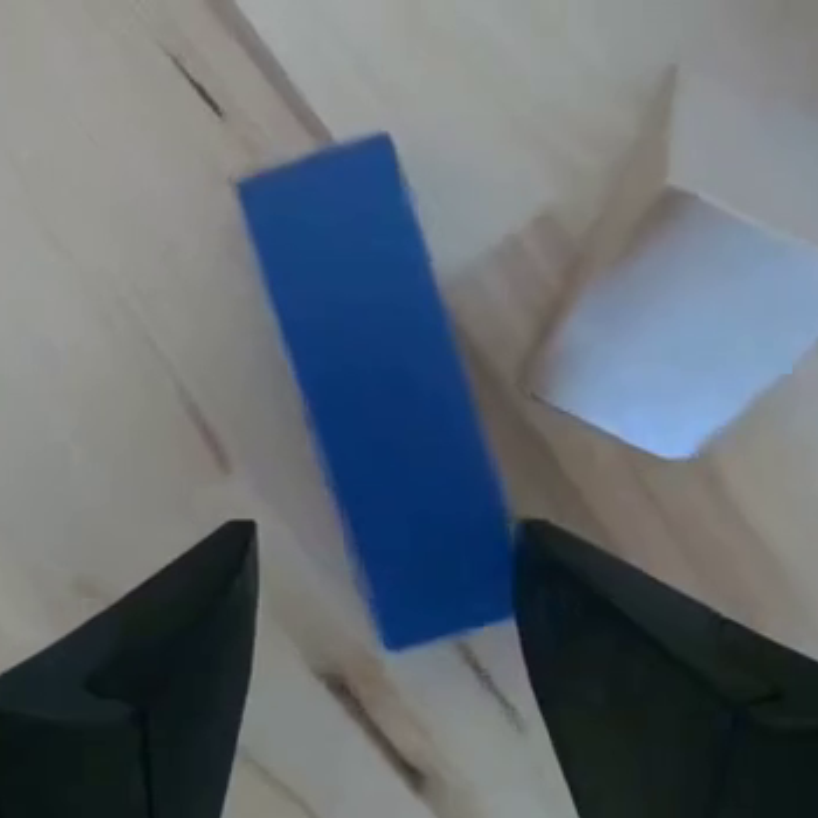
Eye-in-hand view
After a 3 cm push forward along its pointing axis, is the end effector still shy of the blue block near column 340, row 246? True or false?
false
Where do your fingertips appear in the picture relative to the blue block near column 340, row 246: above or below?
below
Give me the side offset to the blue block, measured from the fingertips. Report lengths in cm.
0.7 to the left
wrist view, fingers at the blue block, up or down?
up
